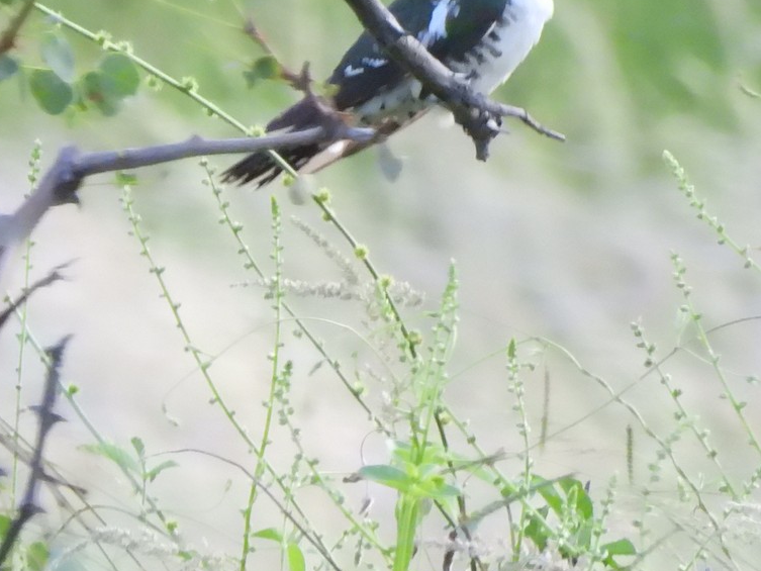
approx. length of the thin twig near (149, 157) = 16.5 centimeters
